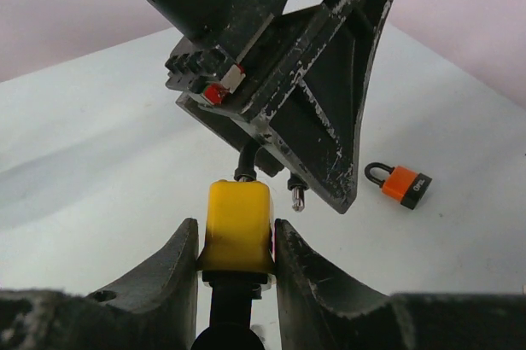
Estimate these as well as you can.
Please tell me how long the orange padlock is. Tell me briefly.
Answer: I'd say 73 millimeters.
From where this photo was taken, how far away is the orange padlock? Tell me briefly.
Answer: Maybe 419 millimeters.
